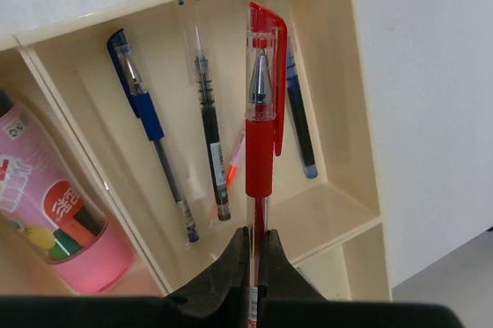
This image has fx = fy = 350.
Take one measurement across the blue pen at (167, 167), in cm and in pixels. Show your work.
Physical span ≈ 14.8 cm
Edges: (113, 34), (197, 240)
Span in pixels = √((197 - 113)² + (240 - 34)²) = 222 px
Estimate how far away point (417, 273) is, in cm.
45.9
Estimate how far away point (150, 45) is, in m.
0.206
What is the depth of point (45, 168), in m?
0.179
